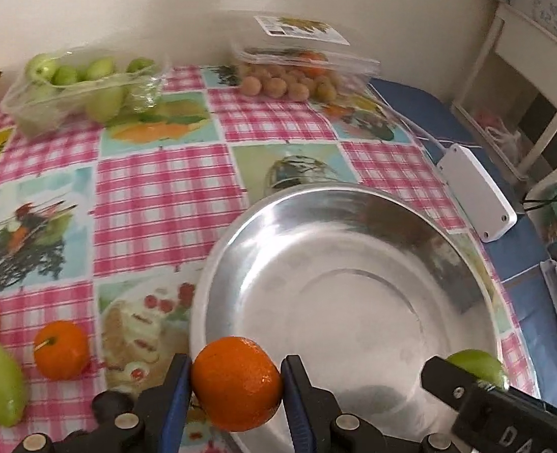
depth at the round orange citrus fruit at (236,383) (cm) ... 9
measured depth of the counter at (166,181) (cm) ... 25
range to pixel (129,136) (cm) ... 27
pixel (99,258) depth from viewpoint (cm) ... 19
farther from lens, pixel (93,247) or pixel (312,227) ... pixel (312,227)
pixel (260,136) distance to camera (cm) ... 30
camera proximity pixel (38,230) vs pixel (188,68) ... pixel (38,230)
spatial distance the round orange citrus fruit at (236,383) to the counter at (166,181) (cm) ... 20
